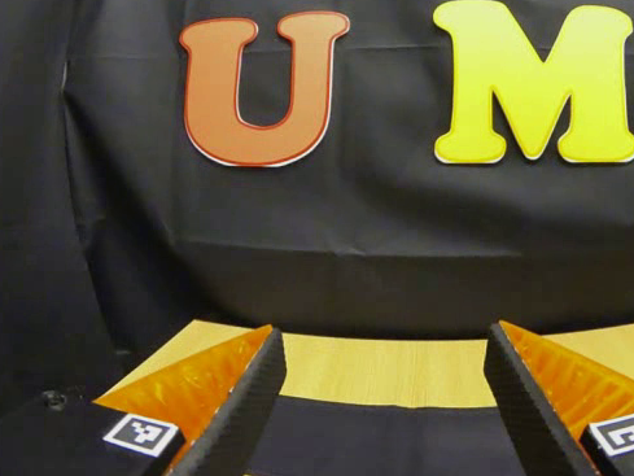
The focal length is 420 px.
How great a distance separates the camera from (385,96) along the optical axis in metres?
0.603

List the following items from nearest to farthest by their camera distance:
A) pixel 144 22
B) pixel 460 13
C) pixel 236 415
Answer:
pixel 236 415 < pixel 460 13 < pixel 144 22

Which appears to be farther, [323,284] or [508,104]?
[323,284]

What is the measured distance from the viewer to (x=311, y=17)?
23.52 inches

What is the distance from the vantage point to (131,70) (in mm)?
680

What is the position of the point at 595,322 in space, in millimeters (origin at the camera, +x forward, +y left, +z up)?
(627, -493, -202)

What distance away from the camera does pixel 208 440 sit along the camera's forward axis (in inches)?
3.30

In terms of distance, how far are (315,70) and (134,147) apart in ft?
1.233

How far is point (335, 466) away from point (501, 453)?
0.556ft

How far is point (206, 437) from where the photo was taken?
8.5 centimetres

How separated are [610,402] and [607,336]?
685 mm

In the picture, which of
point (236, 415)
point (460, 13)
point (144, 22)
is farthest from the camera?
point (144, 22)

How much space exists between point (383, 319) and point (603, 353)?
383 mm

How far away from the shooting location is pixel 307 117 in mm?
638

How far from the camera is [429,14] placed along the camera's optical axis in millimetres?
550

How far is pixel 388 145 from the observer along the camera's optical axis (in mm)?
617

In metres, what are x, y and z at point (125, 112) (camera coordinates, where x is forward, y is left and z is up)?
(0.698, 0.375, 0.247)

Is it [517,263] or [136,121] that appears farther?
[136,121]

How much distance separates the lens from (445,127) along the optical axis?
0.596 meters

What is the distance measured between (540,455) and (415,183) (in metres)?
0.572

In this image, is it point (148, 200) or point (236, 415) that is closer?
point (236, 415)

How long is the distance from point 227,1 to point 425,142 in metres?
0.465

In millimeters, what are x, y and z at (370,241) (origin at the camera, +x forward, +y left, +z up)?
(658, -84, -8)
